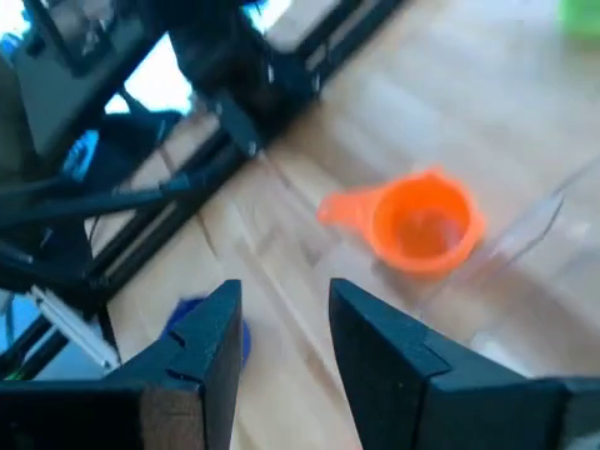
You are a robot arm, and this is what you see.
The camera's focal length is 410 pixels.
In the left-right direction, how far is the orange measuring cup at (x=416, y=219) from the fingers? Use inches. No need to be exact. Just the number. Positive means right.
5

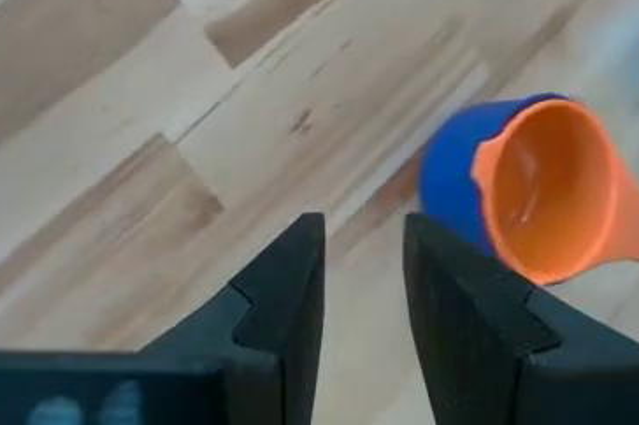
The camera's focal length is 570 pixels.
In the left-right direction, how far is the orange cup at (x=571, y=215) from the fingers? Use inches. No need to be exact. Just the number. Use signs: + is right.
4

